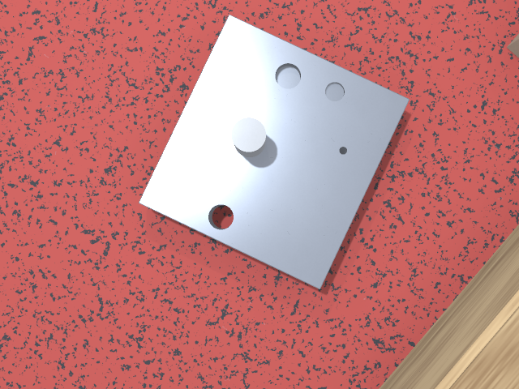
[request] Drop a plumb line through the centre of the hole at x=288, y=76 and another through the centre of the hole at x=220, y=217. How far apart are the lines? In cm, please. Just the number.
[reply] 10
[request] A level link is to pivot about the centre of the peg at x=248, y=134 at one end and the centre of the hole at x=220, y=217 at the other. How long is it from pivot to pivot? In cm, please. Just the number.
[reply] 5
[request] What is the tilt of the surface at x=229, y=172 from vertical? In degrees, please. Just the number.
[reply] 90
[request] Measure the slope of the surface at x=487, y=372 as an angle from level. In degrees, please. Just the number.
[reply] 0
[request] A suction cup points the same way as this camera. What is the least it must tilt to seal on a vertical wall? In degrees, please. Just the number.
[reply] 88
